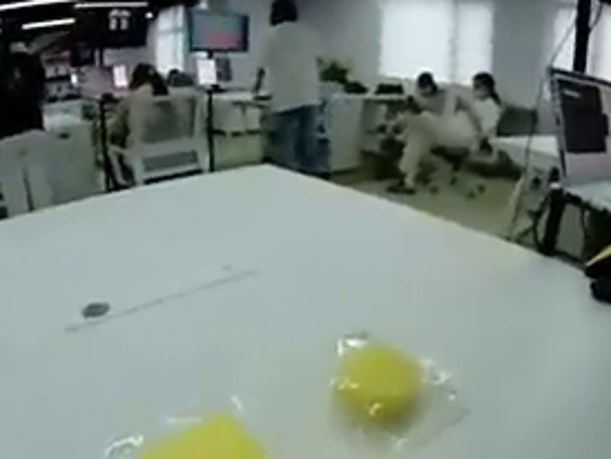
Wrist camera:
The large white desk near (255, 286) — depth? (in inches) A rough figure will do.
about 26 inches
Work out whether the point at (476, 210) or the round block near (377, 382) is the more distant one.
the point at (476, 210)
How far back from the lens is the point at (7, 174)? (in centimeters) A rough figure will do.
about 249 centimeters
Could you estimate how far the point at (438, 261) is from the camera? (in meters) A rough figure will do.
about 0.76 meters
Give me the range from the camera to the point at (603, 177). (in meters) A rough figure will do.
about 0.92 meters
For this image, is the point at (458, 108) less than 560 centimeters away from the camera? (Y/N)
Y
